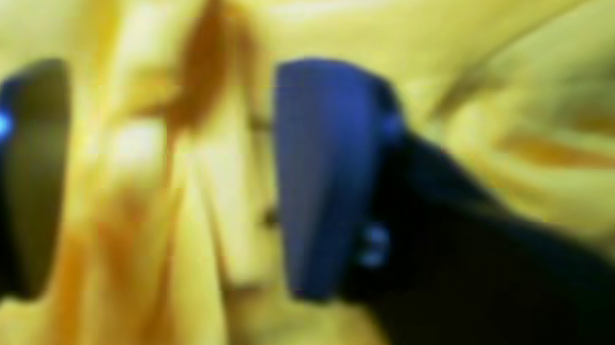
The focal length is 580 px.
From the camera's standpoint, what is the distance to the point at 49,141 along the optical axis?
95 millimetres

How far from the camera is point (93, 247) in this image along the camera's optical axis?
146 millimetres

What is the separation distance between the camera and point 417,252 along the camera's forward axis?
8.8cm

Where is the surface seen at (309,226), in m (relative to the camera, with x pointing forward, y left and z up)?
(0.094, 0.000, -0.008)

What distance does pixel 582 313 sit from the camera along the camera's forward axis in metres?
0.065

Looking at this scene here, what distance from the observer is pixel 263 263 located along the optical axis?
163 mm

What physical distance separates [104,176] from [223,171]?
0.033m

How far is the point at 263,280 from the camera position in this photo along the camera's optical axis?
0.164m

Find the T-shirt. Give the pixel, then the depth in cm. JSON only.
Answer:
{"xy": [134, 97], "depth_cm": 14.8}

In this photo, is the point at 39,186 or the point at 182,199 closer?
the point at 39,186

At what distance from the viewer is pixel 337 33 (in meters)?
0.180

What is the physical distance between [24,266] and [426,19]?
0.144m

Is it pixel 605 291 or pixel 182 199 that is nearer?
pixel 605 291

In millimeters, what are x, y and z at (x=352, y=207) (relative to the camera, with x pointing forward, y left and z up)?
(88, -6, -5)

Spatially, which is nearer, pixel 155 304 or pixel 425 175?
pixel 425 175

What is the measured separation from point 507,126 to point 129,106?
119 mm

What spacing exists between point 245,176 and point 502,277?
0.097 m

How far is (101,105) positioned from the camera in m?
0.148
